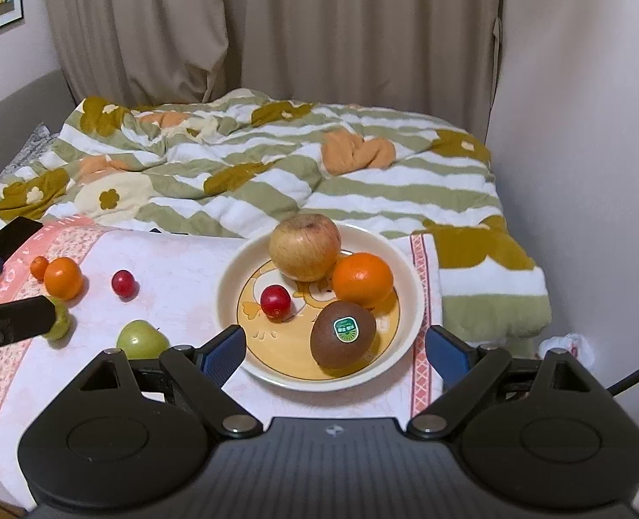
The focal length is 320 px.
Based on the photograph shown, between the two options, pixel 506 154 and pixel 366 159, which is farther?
pixel 506 154

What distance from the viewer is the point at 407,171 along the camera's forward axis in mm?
829

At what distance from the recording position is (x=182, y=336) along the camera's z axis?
303 millimetres

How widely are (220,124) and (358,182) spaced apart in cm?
58.7

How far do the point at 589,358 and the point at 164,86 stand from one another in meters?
1.78

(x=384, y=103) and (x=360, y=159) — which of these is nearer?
(x=360, y=159)

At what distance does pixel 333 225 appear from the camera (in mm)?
322

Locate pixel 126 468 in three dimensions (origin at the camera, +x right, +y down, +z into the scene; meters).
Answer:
(-0.034, 0.036, 0.040)

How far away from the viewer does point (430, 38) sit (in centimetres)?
104.3

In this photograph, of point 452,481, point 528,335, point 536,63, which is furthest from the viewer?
point 536,63

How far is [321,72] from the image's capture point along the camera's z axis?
1233mm

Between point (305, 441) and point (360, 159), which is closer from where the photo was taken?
point (305, 441)

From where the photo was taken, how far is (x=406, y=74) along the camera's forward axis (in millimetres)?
1179

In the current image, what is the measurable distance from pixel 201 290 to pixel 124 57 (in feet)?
4.78

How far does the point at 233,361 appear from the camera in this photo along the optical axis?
118 millimetres

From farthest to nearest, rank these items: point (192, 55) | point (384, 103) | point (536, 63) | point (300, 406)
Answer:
point (384, 103), point (192, 55), point (536, 63), point (300, 406)

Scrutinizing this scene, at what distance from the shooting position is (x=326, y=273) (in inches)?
12.72

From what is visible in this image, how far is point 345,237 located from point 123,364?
30.7 cm

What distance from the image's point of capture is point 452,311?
1.524ft

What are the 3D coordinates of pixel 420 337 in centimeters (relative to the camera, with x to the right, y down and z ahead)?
(9.5, 7.3, 28.8)

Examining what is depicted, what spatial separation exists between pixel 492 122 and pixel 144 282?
1279 mm

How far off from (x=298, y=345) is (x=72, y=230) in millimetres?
440

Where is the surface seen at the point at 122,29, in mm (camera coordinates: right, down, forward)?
(-916, -1037, 985)
